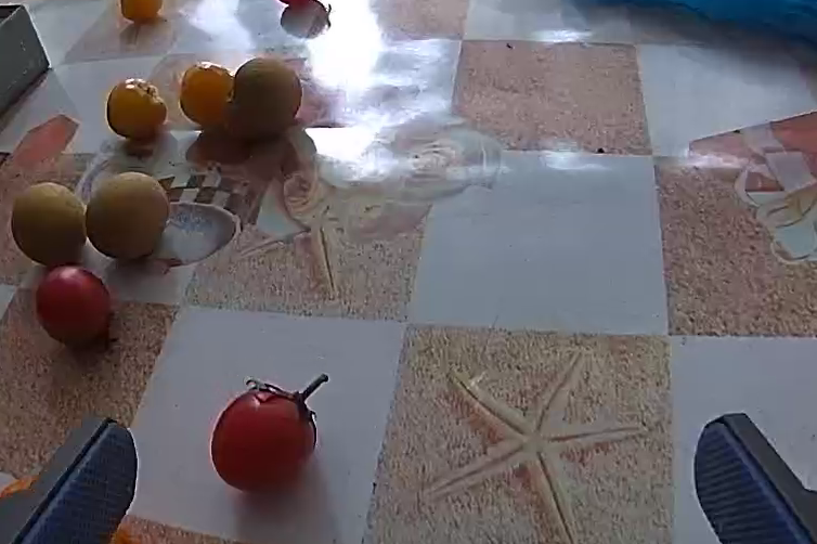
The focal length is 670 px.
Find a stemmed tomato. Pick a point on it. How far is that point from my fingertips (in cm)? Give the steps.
Where the fingertips would meet: pixel (417, 416), depth ≈ 12.9 cm
Stemmed tomato: pixel (264, 441), depth ≈ 12.9 cm
Forward = object depth - fingertip depth = 12.9 - 12.9 = 0.0 cm
Right of the fingertips ≈ -3.1 cm
Down from the fingertips ≈ 0.6 cm
Straight-line distance = √(forward² + right² + down²) = √(0.0² + (-3.1)² + 0.6²) = 3.2 cm
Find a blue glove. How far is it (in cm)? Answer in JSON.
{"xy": [809, 8], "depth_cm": 21.4}
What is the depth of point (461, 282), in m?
0.174
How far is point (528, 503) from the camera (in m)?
0.133
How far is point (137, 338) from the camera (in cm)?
17.5
